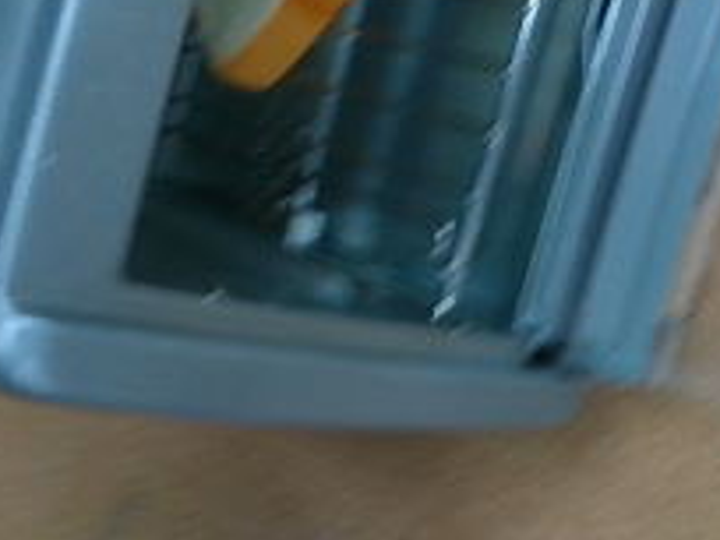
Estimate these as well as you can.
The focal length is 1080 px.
Q1. quick q: the spot at (54,104) farther from cam than the spot at (5,492)? Yes or no?
A1. No.

Q2. quick q: the spot at (414,499) farther from cam than the spot at (308,365)? Yes or no?
A2. Yes.

Q3. quick q: the spot at (277,365) farther from cam than the spot at (305,499)? Yes or no?
A3. No.

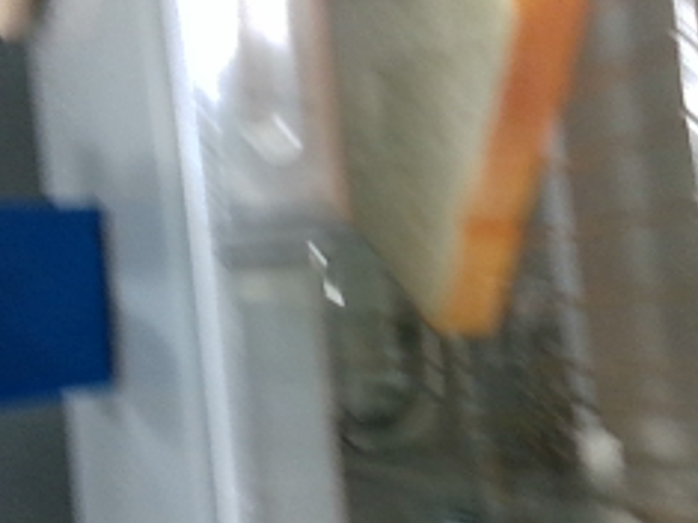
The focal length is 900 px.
Q4. quick q: the spot at (218,262) farther from cam than the spot at (420,13)? Yes or no?
A4. No.

Q5. quick q: the spot at (592,117) farther from cam than the spot at (188,435)? Yes or no?
A5. Yes.

Q6. quick q: the spot at (90,450) farther from cam than the spot at (265,512)? Yes or no?
A6. Yes.

